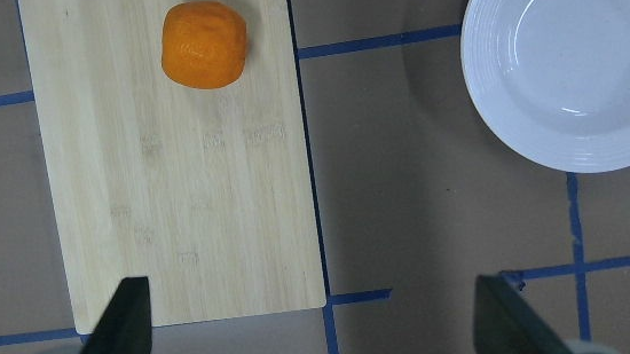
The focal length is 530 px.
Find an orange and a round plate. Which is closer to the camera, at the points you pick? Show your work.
Orange: at (203, 33), depth ≈ 40.8 cm
Round plate: at (546, 17), depth ≈ 47.4 cm
Compare the depths: 40.8 < 47.4
Answer: orange
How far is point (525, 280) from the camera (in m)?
0.505
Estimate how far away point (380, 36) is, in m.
0.486
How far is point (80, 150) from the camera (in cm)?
49.2
